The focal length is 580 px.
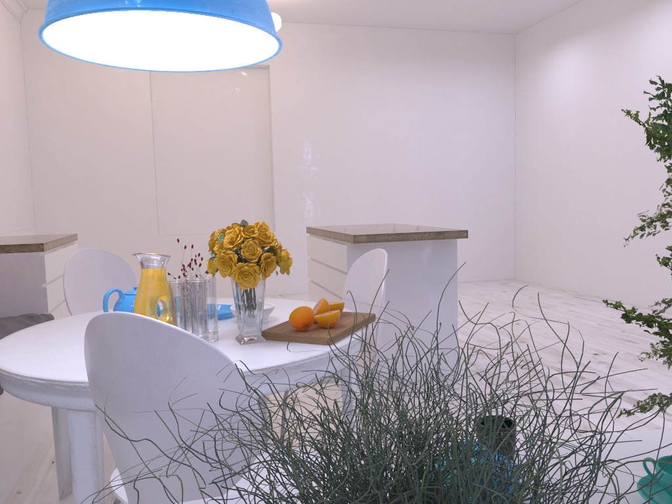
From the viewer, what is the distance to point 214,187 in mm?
6292

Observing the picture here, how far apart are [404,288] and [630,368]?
1.43 meters

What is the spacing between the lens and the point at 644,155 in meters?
5.09

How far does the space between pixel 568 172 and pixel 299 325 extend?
5232 millimetres

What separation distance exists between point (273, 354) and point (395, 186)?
5.33 meters

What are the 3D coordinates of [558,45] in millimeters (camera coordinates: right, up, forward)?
(2356, 2182, 6153)

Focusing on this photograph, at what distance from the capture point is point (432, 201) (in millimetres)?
6811

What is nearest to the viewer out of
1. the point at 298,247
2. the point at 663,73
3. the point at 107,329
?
the point at 107,329

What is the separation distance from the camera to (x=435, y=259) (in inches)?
129

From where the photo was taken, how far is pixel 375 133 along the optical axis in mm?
6565

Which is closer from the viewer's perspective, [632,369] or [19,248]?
[19,248]

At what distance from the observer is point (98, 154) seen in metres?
5.84

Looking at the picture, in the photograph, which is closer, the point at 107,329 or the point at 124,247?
the point at 107,329

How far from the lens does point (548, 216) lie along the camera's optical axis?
646cm

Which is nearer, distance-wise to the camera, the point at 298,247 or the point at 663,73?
the point at 663,73

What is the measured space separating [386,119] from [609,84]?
7.54 ft

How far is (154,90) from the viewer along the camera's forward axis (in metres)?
6.05

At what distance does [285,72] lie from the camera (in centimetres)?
625

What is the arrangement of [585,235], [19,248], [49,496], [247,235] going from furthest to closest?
[585,235] → [19,248] → [49,496] → [247,235]

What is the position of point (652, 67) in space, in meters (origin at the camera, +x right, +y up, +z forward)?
(2.70, 1.57, 4.96)

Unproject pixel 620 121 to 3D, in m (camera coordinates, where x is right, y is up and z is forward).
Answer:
(2.62, 1.20, 5.35)

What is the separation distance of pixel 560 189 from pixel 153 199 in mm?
4304

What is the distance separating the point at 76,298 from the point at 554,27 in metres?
5.70
